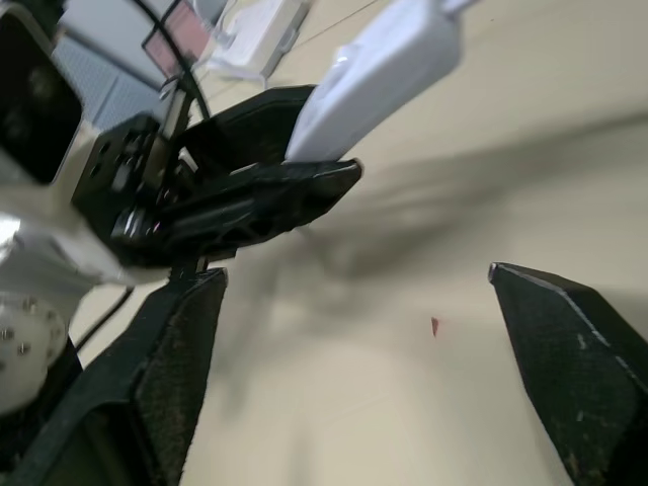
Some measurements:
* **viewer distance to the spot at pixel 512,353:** 4.8 in
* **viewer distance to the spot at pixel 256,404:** 7.9 in
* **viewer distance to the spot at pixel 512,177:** 5.9 in
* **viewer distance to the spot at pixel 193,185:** 6.4 in
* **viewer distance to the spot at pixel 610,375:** 2.4 in
